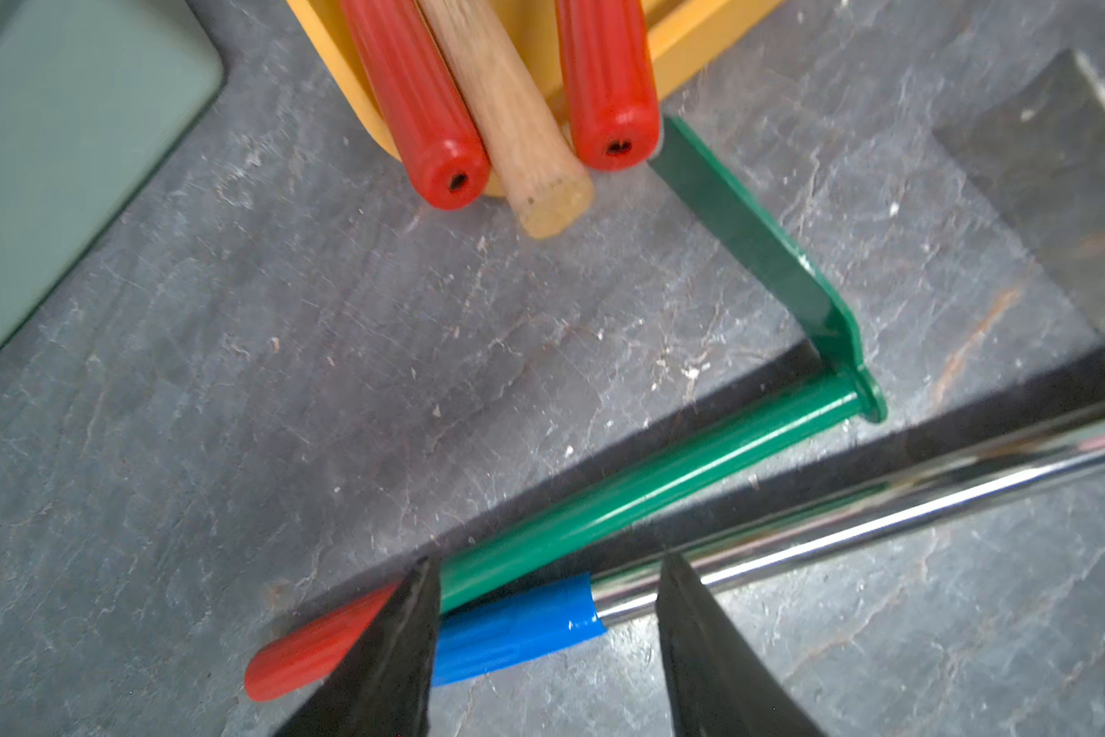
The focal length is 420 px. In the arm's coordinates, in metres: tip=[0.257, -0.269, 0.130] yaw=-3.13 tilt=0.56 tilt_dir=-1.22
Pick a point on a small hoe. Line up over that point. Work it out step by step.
Small hoe: pixel (654, 488)
Where the gripper would land: (592, 472)
Gap right in the image ≈ 0.029 m
Gap up in the image ≈ -0.001 m
Image right, in the arm's axes = (cos(yaw), sin(yaw)) = (cos(-3.13), sin(-3.13)) = (-1.000, -0.012)
Image up, in the arm's axes = (-sin(yaw), cos(yaw)) = (0.012, -1.000)
Move = gap right × image right + gap up × image up = 0.029 × (-1.000, -0.012) + (-0.001) × (0.012, -1.000) = (-0.029, 0.001) m
Goal = tip + move = (0.257, -0.269) + (-0.029, 0.001) = (0.228, -0.268) m
Distance to move = √((-0.029)² + 0.001²) = 0.029 m
Lined up before moving (within 0.02 m)? 0.029 ≥ 0.02, so no
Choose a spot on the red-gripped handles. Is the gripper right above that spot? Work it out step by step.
Red-gripped handles: pixel (407, 86)
Where the gripper would land: (592, 472)
Gap right in the image ≈ -0.047 m
Gap up in the image ≈ 0.131 m
Image right, in the arm's axes = (cos(yaw), sin(yaw)) = (cos(-3.13), sin(-3.13)) = (-1.000, -0.012)
Image up, in the arm's axes = (-sin(yaw), cos(yaw)) = (0.012, -1.000)
Move = gap right × image right + gap up × image up = -0.047 × (-1.000, -0.012) + 0.131 × (0.012, -1.000) = (0.049, -0.130) m
Goal = tip + move = (0.257, -0.269) + (0.049, -0.130) = (0.306, -0.399) m
Distance to move = √(0.049² + (-0.130)²) = 0.139 m
Lined up (within 0.02 m)? 0.139 ≥ 0.02, so no
